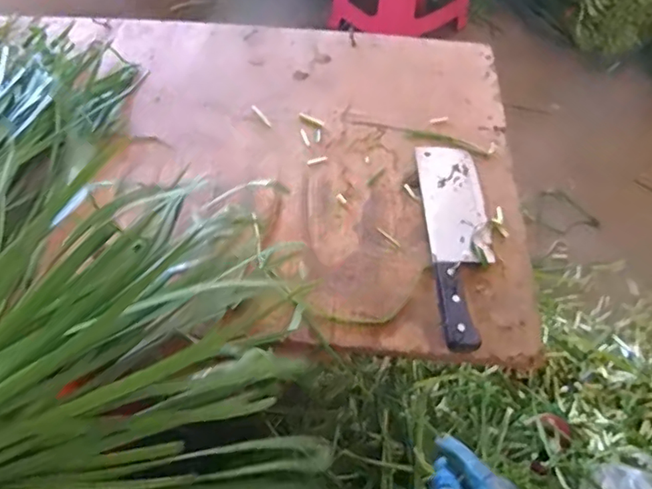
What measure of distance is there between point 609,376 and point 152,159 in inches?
32.83

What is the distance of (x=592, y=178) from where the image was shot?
1246 millimetres

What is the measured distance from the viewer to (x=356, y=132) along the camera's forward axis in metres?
0.673

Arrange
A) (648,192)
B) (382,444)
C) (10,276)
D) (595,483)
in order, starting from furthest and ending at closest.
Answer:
(648,192), (595,483), (382,444), (10,276)

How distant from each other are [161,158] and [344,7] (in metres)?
0.997

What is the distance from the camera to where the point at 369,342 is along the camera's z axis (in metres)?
0.505

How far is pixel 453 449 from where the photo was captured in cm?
39.2

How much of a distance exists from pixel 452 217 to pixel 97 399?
1.334ft

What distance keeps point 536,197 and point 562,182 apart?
0.111m

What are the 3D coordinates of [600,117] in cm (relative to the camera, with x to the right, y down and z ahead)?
(69.0, -31.8, 136.8)

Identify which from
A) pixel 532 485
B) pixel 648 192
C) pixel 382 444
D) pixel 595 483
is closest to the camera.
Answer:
pixel 382 444

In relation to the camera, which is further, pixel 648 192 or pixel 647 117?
pixel 647 117

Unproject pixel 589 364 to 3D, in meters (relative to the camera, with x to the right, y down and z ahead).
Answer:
(0.465, 0.213, 0.938)

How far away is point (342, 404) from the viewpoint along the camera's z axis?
2.207 ft

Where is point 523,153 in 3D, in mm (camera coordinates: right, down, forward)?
(474, -216, 1296)

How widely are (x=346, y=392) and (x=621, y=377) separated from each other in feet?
1.783

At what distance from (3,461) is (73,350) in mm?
71

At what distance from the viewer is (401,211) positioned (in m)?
0.601

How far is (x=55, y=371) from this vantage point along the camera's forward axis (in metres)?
0.315

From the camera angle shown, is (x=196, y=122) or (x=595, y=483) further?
(x=595, y=483)

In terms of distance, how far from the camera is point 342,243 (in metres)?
0.569

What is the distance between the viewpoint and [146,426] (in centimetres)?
34.9
